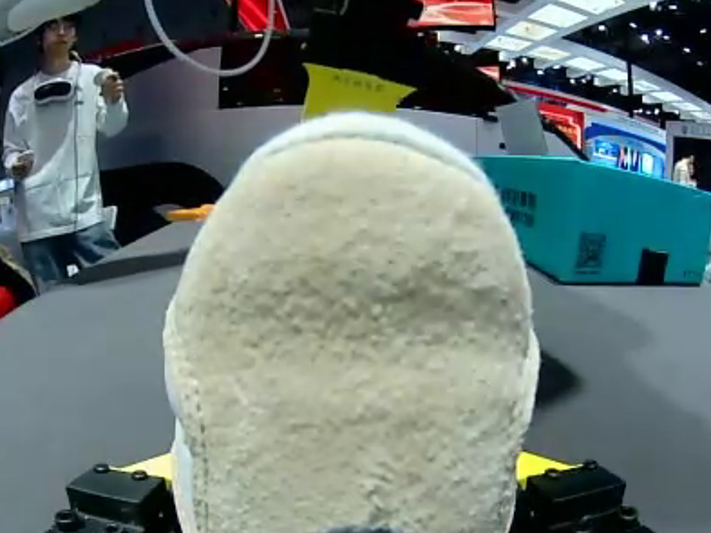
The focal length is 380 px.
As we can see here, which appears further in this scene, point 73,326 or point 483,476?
point 73,326

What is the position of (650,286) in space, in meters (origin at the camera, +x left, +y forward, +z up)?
(-0.389, 0.396, -0.012)

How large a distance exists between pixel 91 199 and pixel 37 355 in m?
1.310

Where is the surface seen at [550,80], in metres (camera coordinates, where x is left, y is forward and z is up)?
(-2.780, 4.532, 2.747)

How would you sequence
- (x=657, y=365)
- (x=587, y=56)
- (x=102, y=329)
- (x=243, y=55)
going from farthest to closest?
(x=587, y=56) > (x=243, y=55) > (x=102, y=329) > (x=657, y=365)

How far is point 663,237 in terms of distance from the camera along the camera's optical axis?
1.245 feet

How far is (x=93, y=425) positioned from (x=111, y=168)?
2918 mm

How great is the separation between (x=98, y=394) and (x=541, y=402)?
25.5 centimetres

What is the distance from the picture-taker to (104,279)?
40.3 centimetres

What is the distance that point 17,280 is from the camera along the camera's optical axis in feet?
4.398

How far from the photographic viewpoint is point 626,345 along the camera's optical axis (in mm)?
243

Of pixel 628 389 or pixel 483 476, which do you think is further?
pixel 628 389

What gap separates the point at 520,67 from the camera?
4.506 meters

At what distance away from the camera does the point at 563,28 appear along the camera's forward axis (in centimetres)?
421.5

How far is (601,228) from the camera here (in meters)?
0.371

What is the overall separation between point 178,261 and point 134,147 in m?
2.503

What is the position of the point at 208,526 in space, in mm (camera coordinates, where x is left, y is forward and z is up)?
(25, 51, -44)

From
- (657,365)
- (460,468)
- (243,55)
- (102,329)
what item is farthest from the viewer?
(243,55)

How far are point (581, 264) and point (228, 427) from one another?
0.431 metres

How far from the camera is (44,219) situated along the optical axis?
42.30 inches

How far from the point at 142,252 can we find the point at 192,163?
2.184 metres

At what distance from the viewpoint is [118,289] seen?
36.3cm

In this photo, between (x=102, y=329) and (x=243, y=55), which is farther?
(x=243, y=55)
